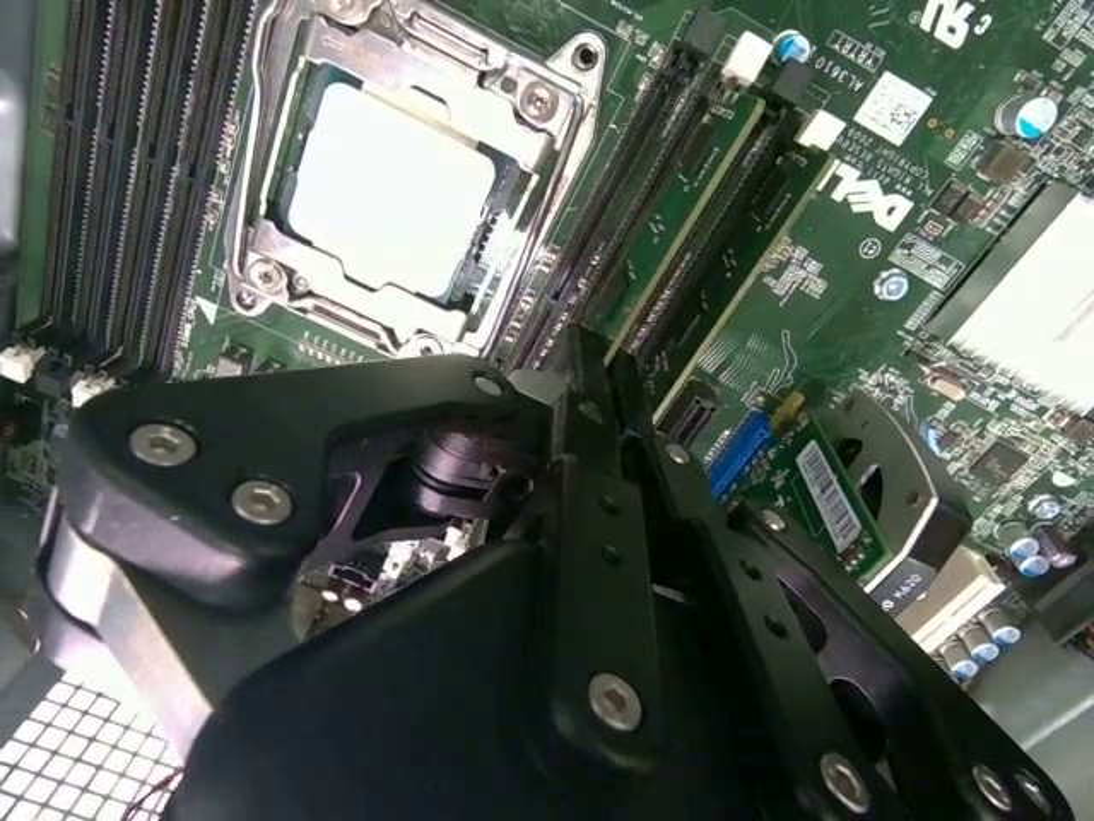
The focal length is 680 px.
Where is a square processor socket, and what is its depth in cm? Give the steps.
Location: (423, 154)
Edge pixels: (261, 151), (557, 206)
Apparent span = sqrt((557 - 261)**2 + (206 - 151)**2) = 301 px
True span ~ 7.2 cm
Depth = focal length * true span / apparent span = 680 * 7.2 / 301 = 16.3 cm
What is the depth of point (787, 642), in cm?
8.2
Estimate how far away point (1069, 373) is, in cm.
16.7
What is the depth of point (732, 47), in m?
0.131
